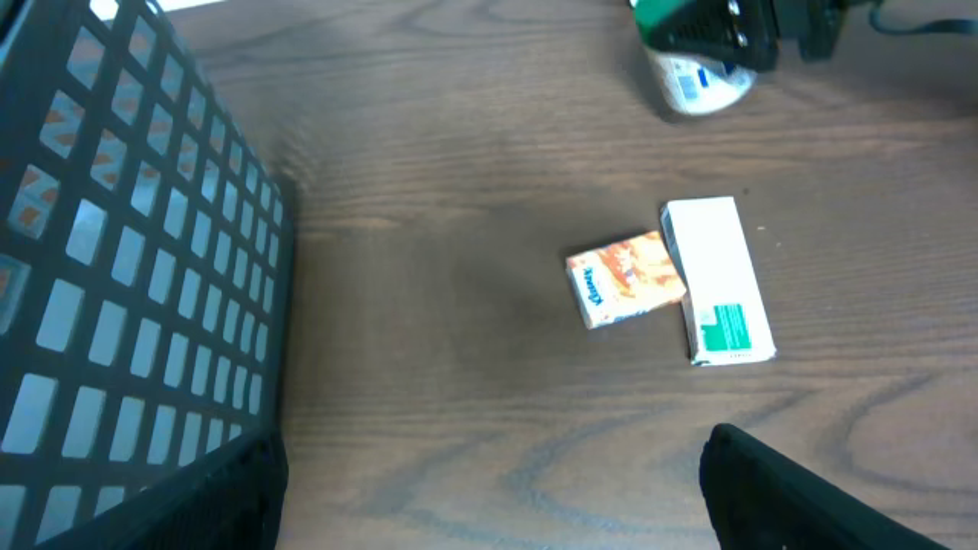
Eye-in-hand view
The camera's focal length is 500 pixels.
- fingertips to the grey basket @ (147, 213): 22.9 cm
